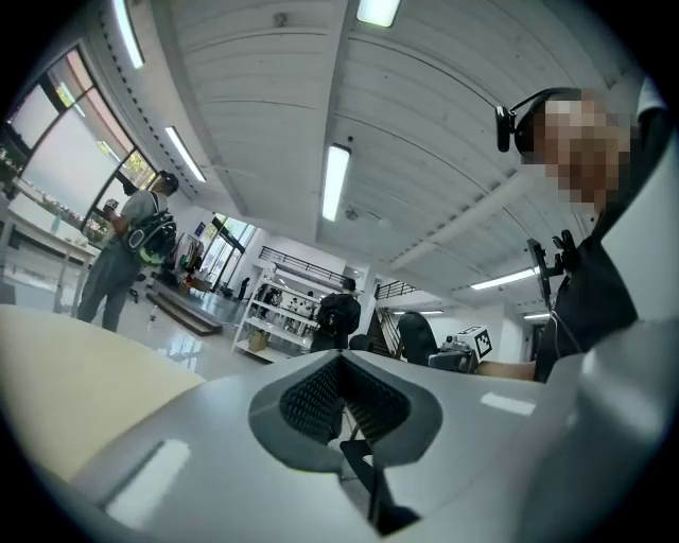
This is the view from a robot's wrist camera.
Query: Does pixel (231,355) lie farther from the camera than pixel (447,157)?
Result: Yes.
Query: From the camera's point of view, is pixel (336,209) more than 3 meters away?
Result: No.
Query: How far off is pixel (257,162) from pixel (336,209)? I need it in m.
Result: 1.49 meters.
Query: Report the point-to-point distance between pixel (213,346) and pixel (328,129). I need it in m.
Result: 3.58 meters.
Query: In three-dimensional space, how far apart are pixel (302,178) and pixel (231,355)? I need it in m.
Result: 3.11 meters.
Query: Depth estimate for pixel (213,346), please. I need it in m.
Result: 2.23 meters.
Query: depth check: pixel (328,129) vs pixel (302,178), which is farther
Result: Pixel (302,178).
